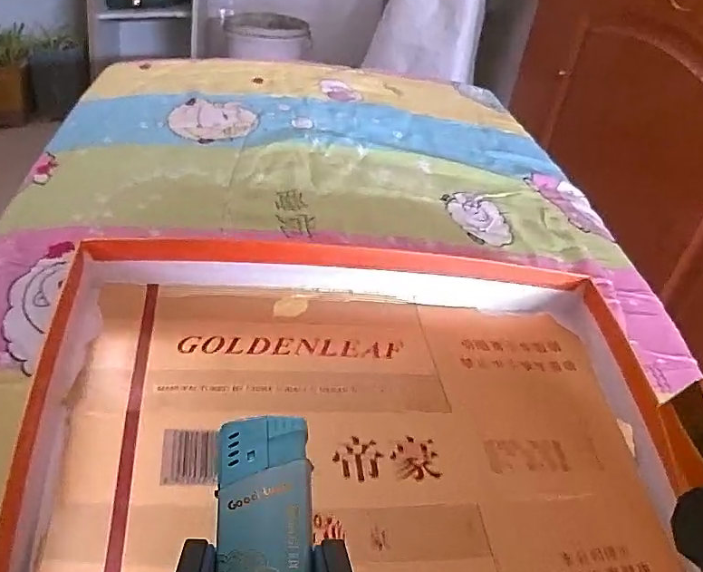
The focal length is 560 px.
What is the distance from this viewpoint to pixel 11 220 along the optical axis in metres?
0.34

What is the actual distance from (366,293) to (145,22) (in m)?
1.71

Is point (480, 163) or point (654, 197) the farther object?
point (654, 197)

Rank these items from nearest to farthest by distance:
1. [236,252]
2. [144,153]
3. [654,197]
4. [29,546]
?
[29,546]
[236,252]
[144,153]
[654,197]

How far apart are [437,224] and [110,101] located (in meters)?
0.35

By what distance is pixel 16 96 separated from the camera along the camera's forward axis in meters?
1.51

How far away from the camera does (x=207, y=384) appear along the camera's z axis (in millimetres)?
247

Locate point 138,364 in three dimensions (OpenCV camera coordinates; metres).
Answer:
(-0.101, 0.035, 0.250)

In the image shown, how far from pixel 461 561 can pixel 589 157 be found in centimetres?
89.3

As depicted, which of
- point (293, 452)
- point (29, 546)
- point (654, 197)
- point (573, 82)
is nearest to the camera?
point (293, 452)

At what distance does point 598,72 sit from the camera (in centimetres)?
88.0

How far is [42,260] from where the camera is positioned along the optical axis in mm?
303

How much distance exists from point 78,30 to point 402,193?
1673mm

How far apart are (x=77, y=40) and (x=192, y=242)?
5.489ft

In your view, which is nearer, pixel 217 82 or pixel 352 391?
pixel 352 391

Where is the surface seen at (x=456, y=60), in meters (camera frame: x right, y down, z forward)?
(0.300, -0.633, 1.450)

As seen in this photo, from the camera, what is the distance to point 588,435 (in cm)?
26.9

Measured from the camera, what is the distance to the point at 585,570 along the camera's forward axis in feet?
0.66

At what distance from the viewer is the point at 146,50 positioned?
1691 mm

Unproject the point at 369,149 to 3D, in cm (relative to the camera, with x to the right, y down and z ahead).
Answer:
(1.8, -12.1, 48.2)

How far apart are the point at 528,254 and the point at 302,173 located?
0.18m

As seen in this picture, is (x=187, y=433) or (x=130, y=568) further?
(x=187, y=433)

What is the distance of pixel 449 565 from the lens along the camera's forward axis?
196 millimetres
